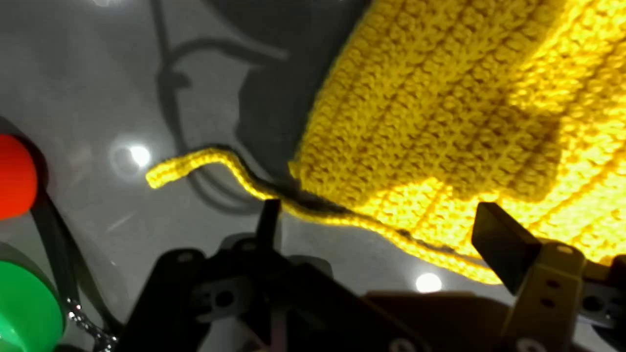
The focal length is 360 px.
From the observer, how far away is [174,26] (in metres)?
0.217

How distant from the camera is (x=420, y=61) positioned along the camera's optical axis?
0.573 ft

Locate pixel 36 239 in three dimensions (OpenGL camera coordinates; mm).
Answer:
(-229, -52, -297)

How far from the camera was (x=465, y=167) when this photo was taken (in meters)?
0.183

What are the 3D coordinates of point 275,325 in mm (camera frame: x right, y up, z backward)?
(-10, -40, -97)

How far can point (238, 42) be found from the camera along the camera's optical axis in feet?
0.703

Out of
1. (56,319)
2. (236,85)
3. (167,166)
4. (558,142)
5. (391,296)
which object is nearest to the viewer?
(391,296)

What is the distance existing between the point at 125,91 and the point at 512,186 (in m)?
0.238

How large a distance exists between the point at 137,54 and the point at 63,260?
179 millimetres

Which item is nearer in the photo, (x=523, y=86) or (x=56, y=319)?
(x=523, y=86)

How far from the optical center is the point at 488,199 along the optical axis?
0.598 feet

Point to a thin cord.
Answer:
(343, 220)

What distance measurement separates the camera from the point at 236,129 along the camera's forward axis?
0.233 metres

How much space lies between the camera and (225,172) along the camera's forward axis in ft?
0.802

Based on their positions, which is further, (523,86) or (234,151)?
(234,151)

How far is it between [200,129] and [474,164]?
0.167m

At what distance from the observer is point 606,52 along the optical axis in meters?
0.157

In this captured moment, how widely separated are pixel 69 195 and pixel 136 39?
0.447 feet
